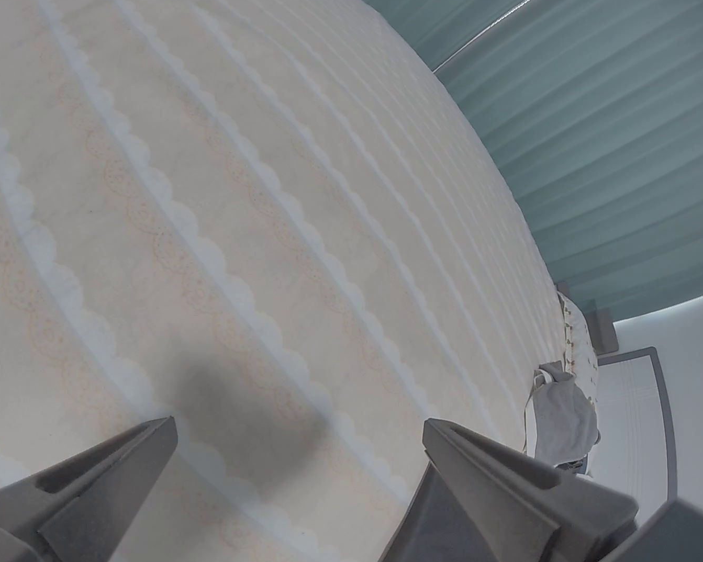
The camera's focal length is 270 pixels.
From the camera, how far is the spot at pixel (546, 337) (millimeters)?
Close to 724 mm.
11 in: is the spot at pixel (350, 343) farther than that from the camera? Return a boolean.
False
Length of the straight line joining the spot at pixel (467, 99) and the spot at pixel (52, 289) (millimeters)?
Roughly 1656 mm.
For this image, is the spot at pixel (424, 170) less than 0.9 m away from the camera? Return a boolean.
True
